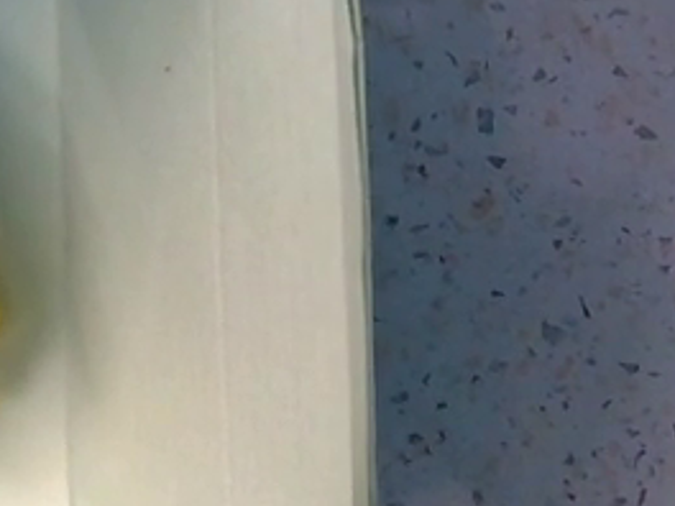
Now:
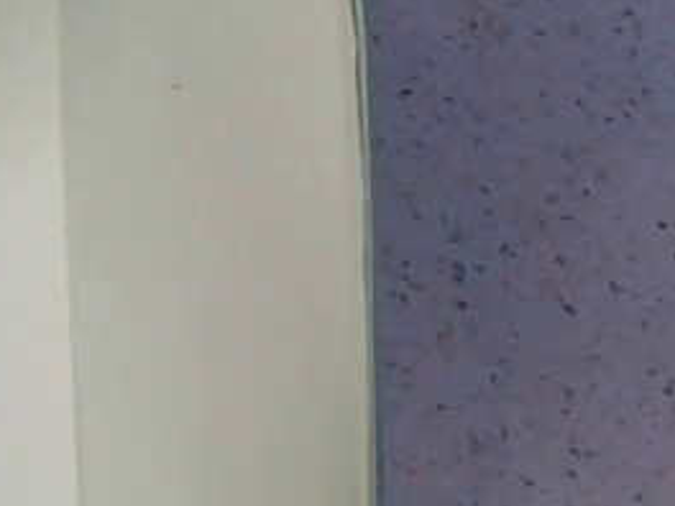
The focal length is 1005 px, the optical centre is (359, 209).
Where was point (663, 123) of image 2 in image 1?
out of view
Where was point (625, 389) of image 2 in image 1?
out of view
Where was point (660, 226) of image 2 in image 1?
out of view
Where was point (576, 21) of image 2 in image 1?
out of view
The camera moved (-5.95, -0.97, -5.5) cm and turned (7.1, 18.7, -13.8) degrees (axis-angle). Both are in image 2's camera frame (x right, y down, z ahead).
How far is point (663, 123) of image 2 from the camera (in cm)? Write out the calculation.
In image 1: out of view, so can't triangulate
Depth by eye ≈ 25.1 cm
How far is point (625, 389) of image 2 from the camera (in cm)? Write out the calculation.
In image 1: out of view, so can't triangulate
Depth by eye ≈ 23.8 cm
